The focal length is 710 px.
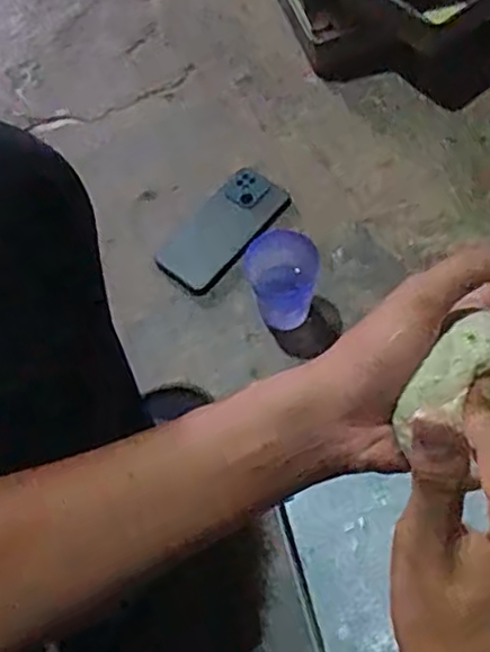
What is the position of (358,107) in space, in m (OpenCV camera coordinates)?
(0.155, -0.297, 0.933)

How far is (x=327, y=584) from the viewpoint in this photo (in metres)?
0.70

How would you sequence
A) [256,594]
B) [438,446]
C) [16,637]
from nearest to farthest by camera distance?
[438,446] < [16,637] < [256,594]

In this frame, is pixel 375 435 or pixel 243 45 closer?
pixel 375 435

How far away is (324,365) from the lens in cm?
35.2

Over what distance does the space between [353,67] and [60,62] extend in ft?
1.45

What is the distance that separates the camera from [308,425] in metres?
0.35

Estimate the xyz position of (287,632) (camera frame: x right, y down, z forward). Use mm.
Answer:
(41, 283, 697)

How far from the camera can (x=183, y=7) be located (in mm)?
1069

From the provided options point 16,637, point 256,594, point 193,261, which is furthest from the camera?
point 193,261

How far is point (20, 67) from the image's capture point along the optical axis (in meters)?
1.02

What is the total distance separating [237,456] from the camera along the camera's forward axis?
0.35m

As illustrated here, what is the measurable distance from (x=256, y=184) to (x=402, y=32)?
28.8 cm

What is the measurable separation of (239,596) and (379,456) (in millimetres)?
419

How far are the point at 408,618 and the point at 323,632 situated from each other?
0.41 meters

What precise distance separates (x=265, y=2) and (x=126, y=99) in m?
0.26

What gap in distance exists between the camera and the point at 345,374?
1.138 feet

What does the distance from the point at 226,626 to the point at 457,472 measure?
49.5cm

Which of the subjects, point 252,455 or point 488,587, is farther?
point 252,455

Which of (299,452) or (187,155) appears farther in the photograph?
(187,155)

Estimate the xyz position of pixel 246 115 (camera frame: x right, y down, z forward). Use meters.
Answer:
(0.002, -0.291, 0.955)

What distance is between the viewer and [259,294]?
2.649 feet

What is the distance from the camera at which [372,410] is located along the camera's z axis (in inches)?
13.52
